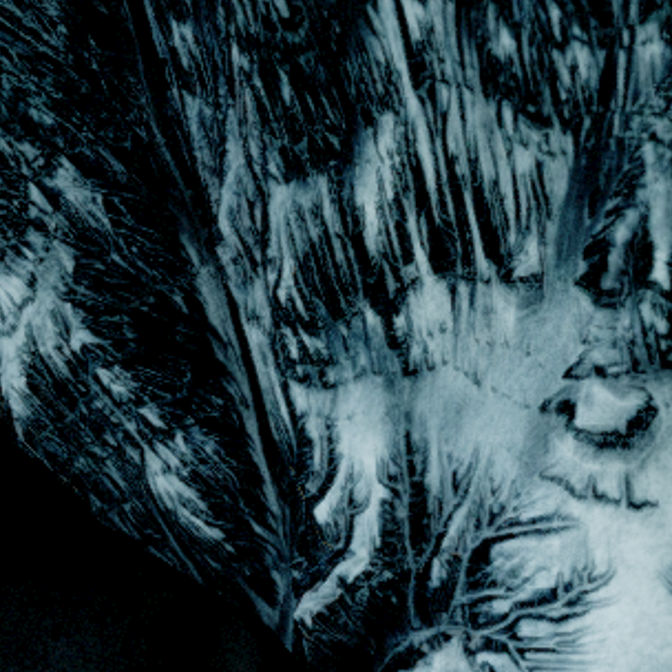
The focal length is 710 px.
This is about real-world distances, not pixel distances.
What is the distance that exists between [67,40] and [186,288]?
400 millimetres

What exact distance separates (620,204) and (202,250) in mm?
715

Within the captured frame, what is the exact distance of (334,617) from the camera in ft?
3.67

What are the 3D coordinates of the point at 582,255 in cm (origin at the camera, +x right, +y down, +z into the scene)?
(28, -9, 80)

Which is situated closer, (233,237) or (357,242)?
(357,242)

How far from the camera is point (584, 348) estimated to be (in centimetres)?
82

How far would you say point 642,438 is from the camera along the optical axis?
2.58 ft

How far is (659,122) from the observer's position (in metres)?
0.71

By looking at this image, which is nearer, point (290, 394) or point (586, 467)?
point (586, 467)

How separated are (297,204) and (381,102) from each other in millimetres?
187

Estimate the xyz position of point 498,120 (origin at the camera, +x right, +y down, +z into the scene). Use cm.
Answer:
(19, -24, 82)

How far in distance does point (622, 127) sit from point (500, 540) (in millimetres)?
532

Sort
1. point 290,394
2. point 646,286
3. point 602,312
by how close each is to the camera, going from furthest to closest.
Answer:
point 290,394 > point 602,312 > point 646,286

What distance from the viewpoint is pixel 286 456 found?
125 centimetres

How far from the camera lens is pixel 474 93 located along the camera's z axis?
825 mm

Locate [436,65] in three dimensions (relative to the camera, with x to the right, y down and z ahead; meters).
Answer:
(0.12, -0.30, 0.84)

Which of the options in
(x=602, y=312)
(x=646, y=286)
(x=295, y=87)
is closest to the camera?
(x=646, y=286)

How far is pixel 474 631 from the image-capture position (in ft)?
3.09

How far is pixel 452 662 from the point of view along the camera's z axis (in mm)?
949

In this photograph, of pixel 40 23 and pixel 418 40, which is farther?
pixel 40 23

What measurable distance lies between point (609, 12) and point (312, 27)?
0.34 meters

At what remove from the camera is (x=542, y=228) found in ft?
2.73

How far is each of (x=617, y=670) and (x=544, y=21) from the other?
704 mm
